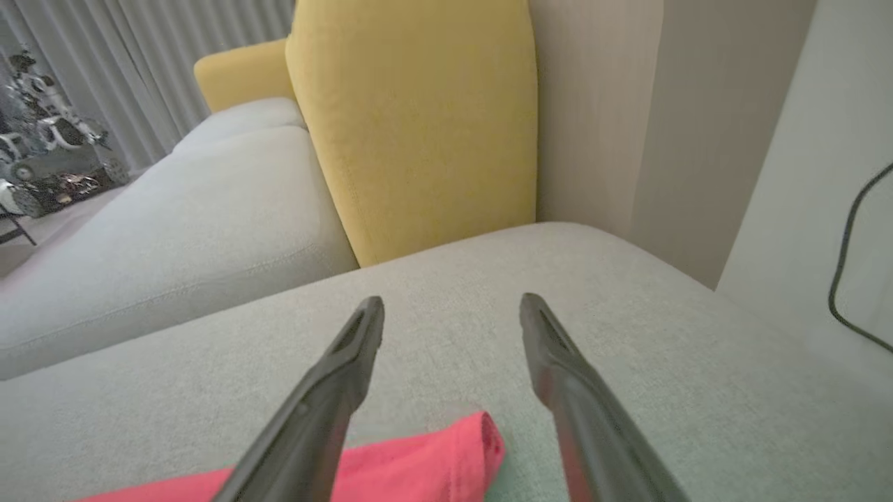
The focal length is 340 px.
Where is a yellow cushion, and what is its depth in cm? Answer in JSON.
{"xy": [414, 68], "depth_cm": 39.1}
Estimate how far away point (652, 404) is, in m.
0.206
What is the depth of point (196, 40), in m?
2.633
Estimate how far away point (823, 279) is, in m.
0.450
